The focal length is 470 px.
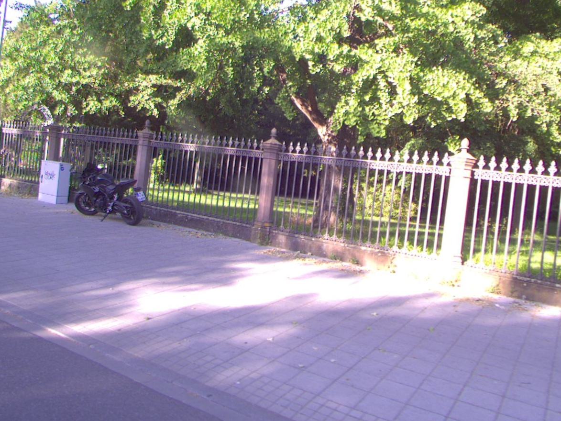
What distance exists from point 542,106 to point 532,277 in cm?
307

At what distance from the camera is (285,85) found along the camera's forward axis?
1179cm

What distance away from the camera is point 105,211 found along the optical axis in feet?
34.3

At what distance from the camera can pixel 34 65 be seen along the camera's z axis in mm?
15183

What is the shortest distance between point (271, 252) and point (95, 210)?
453 cm

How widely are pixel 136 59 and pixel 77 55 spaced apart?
16.2 ft

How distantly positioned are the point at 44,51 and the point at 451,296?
14.7 m

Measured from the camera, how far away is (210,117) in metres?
27.1

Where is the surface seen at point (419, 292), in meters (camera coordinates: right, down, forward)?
(2.02, 1.14, 6.81)

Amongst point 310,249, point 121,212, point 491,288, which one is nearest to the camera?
point 491,288

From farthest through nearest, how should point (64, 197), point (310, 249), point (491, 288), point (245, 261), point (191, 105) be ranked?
1. point (191, 105)
2. point (64, 197)
3. point (310, 249)
4. point (245, 261)
5. point (491, 288)

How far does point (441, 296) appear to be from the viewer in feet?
21.8

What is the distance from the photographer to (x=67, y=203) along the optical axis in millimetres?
12603

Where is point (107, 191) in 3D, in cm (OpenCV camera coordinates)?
(-363, -39, 1008)

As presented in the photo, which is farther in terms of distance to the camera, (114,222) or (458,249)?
(114,222)

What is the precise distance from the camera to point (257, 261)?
791 centimetres

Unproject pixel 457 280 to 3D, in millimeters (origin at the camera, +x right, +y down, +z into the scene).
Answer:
(2757, 1039, 7252)

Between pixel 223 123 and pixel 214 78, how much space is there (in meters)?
22.3

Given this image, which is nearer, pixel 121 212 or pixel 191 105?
pixel 121 212

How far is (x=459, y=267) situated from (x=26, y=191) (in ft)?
39.8

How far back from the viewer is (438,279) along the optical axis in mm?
7418

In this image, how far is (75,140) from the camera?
42.4 ft
